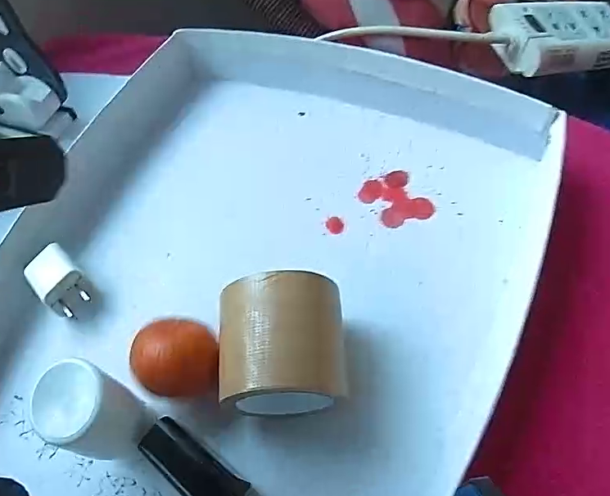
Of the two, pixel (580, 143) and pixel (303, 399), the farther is pixel (580, 143).
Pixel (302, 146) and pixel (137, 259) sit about 4.4 inches from each other.
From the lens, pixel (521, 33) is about 10.9 inches away.
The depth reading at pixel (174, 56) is 11.8 inches.
